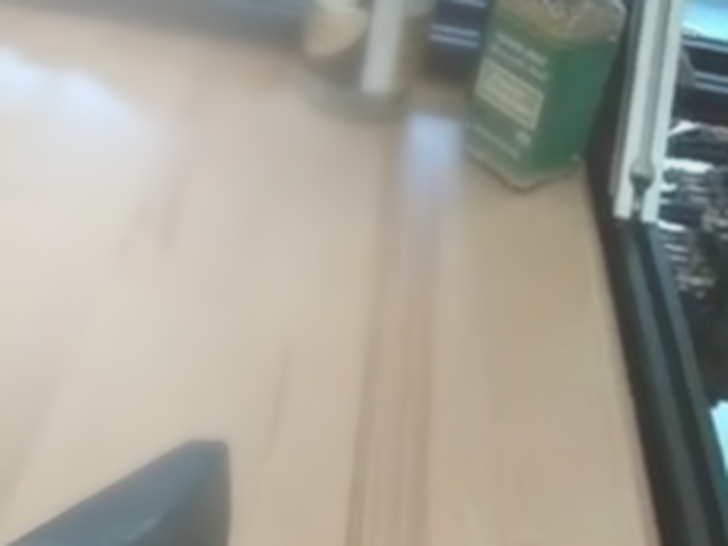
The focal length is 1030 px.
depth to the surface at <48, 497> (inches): 11.3
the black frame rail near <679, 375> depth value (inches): 14.5
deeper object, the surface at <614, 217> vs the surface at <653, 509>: surface at <614, 217>
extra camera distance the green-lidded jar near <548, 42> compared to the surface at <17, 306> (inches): 2.9
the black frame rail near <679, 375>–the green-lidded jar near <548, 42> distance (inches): 5.7
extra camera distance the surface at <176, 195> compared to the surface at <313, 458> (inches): 4.0
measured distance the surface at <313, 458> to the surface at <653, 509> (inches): 4.3
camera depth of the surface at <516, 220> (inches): 17.2
